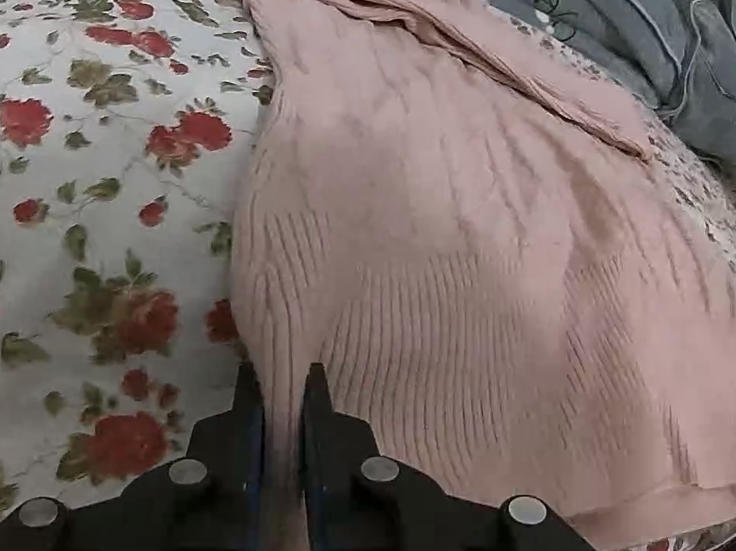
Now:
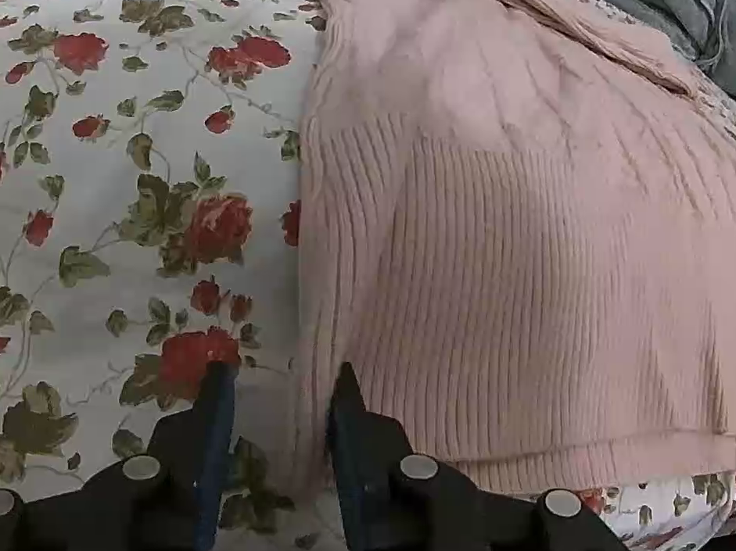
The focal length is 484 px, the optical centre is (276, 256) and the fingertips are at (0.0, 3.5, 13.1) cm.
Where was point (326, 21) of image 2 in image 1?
[273, 92]
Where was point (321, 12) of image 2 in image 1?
[270, 78]
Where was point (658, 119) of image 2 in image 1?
[606, 188]
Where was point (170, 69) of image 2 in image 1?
[109, 152]
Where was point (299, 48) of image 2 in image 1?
[241, 126]
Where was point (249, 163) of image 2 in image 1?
[179, 259]
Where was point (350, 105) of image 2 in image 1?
[291, 185]
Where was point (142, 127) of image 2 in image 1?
[79, 217]
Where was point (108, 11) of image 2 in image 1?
[56, 72]
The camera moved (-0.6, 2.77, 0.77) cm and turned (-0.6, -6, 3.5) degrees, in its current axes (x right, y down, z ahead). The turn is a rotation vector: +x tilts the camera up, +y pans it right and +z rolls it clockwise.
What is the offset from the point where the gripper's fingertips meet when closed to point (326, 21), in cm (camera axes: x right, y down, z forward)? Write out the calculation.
Match in image 1: (273, 92)
Lens distortion: too large to triangulate
Estimated depth: about 18.6 cm
Right of the camera: about 2.1 cm
Down from the camera: about -9.9 cm
Offset = (right, down, depth) - fingertips = (2.1, -9.9, 18.6) - (0.0, 3.5, 13.1) = (2.1, -13.4, 5.5) cm
Between the fingers? no
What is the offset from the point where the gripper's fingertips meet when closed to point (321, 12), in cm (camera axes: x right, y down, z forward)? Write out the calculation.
Match in image 1: (270, 78)
Lens distortion: too large to triangulate
Estimated depth: about 19.4 cm
Right of the camera: about 2.0 cm
Down from the camera: about -10.8 cm
Offset = (right, down, depth) - fingertips = (2.0, -10.8, 19.4) - (0.0, 3.5, 13.1) = (2.0, -14.3, 6.3) cm
Between the fingers? no
